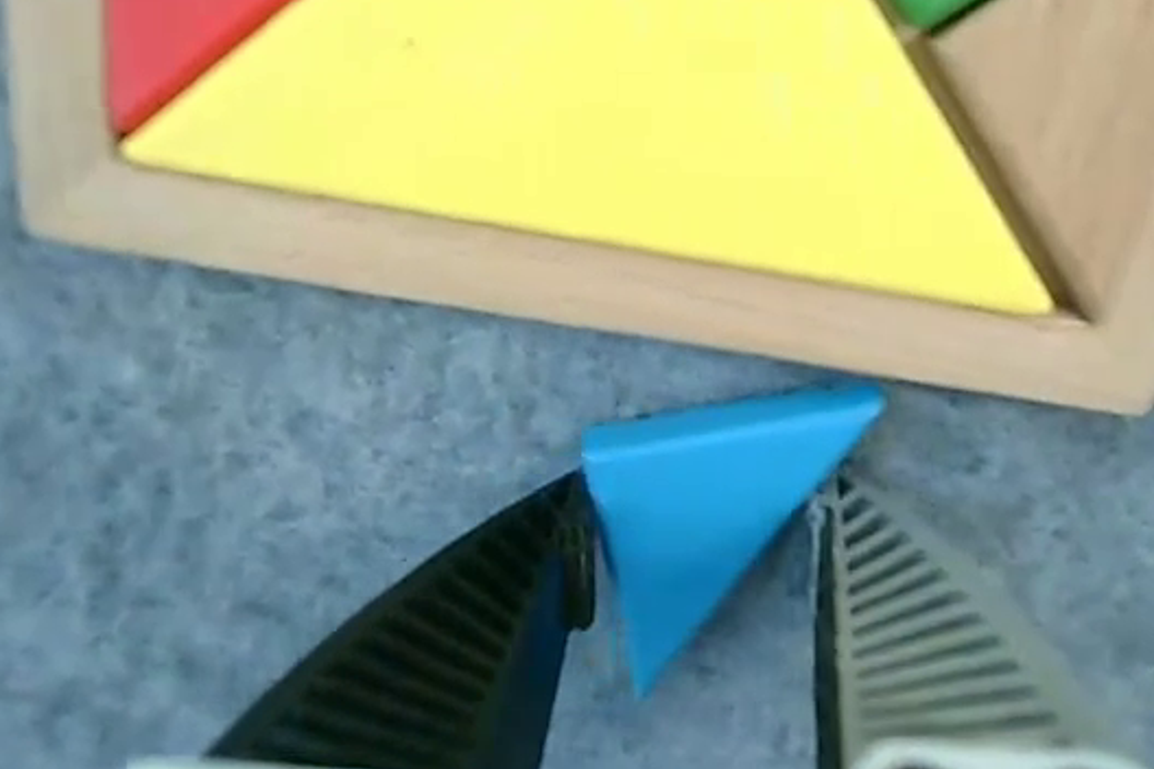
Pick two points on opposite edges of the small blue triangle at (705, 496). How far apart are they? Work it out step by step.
True span ≈ 2.2 cm
Edge pixels: (618, 422), (766, 547)
Apparent span = √((766 − 618)² + (547 − 422)²) = 194 px
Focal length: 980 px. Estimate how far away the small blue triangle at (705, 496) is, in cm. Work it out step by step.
Depth = focal length × true span ÷ apparent span = 980 × 2.2 ÷ 194 = 11.1 cm
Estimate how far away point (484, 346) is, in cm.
10.8
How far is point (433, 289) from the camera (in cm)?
9.7
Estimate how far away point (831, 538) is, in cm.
10.4
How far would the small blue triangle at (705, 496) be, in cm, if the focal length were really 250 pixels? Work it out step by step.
Depth = focal length × true span ÷ apparent span = 250 × 2.2 ÷ 194 = 2.8 cm
